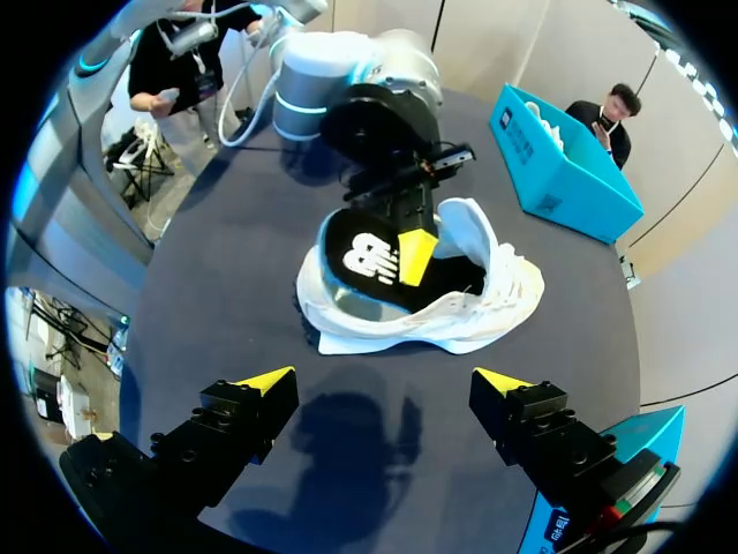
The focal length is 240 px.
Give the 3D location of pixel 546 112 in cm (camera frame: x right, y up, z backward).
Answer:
(45.1, 48.1, -43.9)

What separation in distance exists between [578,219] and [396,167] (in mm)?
414

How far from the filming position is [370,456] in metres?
0.21

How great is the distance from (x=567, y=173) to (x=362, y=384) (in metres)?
0.43

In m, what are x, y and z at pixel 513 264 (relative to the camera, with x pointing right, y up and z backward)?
(0.133, 0.020, -0.227)

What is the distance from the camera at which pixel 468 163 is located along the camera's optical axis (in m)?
0.42

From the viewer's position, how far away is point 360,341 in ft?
0.79

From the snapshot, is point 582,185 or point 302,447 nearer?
point 302,447

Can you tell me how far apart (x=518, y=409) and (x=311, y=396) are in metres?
0.22

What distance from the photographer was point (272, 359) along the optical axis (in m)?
0.24

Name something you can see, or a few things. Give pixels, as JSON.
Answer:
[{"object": "insole", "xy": [367, 261]}]

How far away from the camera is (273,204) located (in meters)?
0.33

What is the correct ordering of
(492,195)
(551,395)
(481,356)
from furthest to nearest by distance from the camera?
1. (492,195)
2. (481,356)
3. (551,395)

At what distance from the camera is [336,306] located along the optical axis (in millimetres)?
180

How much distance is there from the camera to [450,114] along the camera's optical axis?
0.52 metres

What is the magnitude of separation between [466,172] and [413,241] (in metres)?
0.32

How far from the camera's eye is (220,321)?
0.25 meters

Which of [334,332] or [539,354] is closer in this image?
[334,332]
